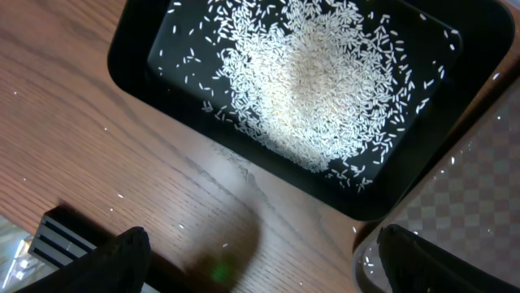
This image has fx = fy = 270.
Teleop check: in the wrist view, should I jog up or down to line up with the black tray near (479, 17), and how far?
Up by 73 millimeters.

How far must I translate sideways so my jaws align with the black tray?
Right by 161 millimeters.

Let me know the depth of the black tray.
Approximately 193 millimeters.

